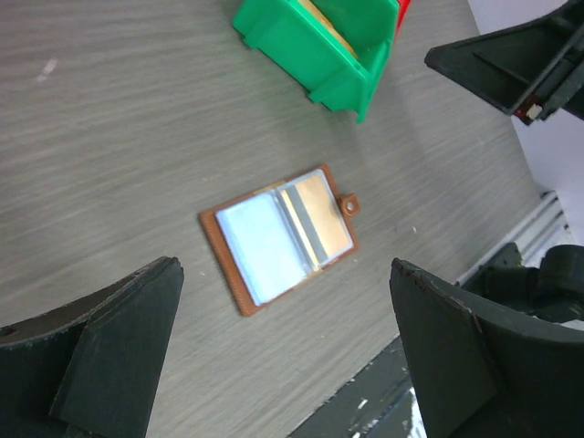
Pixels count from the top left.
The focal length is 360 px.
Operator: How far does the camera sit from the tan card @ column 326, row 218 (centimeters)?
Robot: The depth is 38.6 centimeters.
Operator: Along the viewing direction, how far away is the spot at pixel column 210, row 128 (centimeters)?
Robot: It's about 33.9 centimeters away.
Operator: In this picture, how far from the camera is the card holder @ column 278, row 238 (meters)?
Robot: The depth is 0.351 meters.
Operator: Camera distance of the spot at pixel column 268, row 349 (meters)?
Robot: The camera is 0.338 meters from the spot at pixel column 268, row 349.
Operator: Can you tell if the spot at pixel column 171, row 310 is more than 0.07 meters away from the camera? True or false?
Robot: true
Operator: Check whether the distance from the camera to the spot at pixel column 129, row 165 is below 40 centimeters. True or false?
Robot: true
